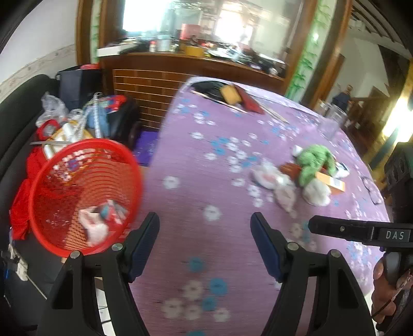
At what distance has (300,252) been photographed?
6.6 centimetres

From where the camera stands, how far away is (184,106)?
1.387ft

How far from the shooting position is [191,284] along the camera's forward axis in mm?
161

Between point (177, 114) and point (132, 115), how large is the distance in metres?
0.653

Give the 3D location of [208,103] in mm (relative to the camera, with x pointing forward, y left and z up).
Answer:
(465, -9, 219)

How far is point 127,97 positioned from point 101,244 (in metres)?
0.965

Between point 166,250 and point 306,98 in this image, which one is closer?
point 166,250

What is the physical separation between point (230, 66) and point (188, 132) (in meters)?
0.626

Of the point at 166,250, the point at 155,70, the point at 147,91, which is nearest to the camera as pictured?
the point at 166,250

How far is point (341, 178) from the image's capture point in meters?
0.372

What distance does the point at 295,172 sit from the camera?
0.297m

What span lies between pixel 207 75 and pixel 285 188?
768mm

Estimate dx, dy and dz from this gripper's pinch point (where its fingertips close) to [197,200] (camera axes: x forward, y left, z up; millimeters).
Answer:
(114, 12, -7)

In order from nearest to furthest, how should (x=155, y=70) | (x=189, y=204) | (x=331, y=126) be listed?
(x=189, y=204) → (x=331, y=126) → (x=155, y=70)

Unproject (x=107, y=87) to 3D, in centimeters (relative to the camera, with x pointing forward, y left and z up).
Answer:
(87.3, 71.7, 62.4)

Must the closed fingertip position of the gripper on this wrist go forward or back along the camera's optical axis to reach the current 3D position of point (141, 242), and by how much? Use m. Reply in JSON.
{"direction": "back", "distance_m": 0.050}

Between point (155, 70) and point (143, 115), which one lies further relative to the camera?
point (143, 115)

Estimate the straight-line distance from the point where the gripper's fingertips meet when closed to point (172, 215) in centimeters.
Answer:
10.3

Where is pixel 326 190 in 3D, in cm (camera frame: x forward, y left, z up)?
(26.2, -25.6, -3.6)

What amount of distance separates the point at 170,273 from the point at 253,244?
0.125 metres

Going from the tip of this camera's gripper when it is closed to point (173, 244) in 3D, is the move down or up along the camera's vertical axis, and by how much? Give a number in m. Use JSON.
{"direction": "down", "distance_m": 0.059}

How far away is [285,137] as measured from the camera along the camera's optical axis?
43.1 cm

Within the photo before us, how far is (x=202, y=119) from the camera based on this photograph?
0.394 meters

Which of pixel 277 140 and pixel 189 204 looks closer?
pixel 189 204

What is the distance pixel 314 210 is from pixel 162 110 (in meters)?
0.986

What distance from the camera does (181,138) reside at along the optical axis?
32.9cm

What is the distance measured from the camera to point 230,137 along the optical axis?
1.217 feet
